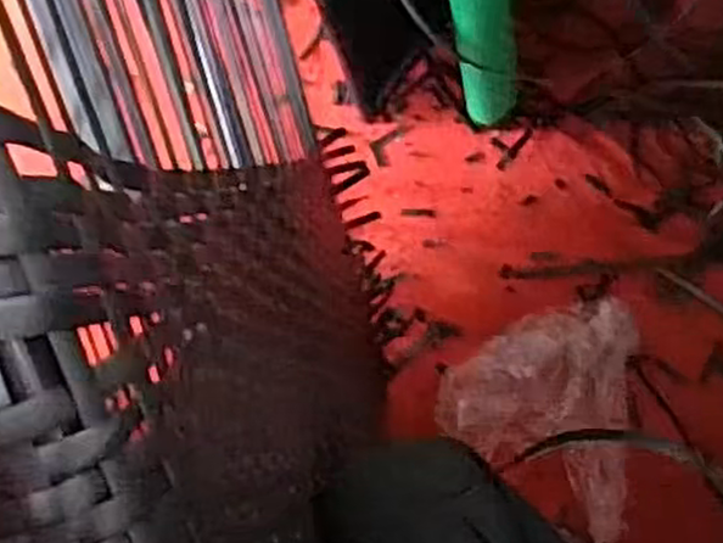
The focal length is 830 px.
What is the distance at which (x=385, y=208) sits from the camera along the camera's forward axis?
97.5cm

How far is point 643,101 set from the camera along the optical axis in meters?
0.99

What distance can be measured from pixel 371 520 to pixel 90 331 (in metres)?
0.25

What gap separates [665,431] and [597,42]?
480 mm

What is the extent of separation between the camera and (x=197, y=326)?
33.1 centimetres

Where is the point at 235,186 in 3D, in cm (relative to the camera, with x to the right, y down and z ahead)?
(-6.0, -4.1, 47.7)

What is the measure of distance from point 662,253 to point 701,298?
66mm

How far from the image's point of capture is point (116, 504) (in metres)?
0.23

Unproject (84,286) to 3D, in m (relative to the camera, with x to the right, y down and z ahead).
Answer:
(-0.067, 0.006, 0.237)

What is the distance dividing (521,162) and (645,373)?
0.29 meters

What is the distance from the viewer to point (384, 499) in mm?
443

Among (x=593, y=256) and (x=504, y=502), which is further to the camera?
(x=593, y=256)

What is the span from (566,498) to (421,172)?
406 mm

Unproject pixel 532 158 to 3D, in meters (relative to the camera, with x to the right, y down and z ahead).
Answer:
(0.202, -0.131, 0.988)

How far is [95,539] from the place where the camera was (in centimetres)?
22.5

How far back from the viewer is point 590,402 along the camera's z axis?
2.724ft

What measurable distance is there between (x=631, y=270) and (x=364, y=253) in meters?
0.29

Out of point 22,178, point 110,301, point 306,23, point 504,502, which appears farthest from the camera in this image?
point 306,23

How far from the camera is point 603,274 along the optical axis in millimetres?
906

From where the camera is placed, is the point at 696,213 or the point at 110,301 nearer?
the point at 110,301

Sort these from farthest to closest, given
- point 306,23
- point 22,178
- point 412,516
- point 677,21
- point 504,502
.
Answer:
point 306,23
point 677,21
point 504,502
point 412,516
point 22,178

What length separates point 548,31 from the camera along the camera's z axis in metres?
1.04
